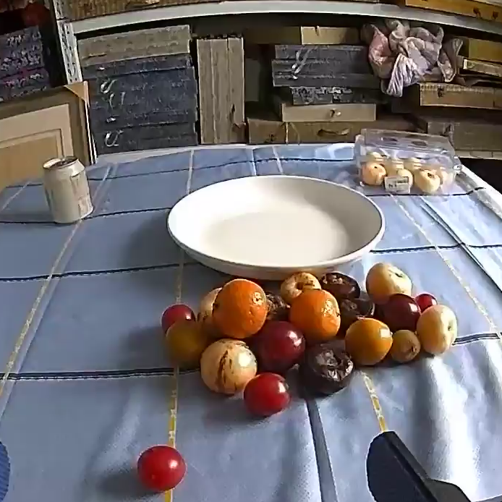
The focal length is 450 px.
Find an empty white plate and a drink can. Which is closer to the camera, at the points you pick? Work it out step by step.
Empty white plate: at (275, 228), depth ≈ 54.4 cm
Drink can: at (67, 190), depth ≈ 60.1 cm
Compare the depths: 54.4 < 60.1
Closer: empty white plate
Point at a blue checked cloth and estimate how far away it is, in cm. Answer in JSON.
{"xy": [58, 326], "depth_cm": 43.6}
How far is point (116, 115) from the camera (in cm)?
147.7
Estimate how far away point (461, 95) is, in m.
1.195
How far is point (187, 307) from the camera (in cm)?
44.0
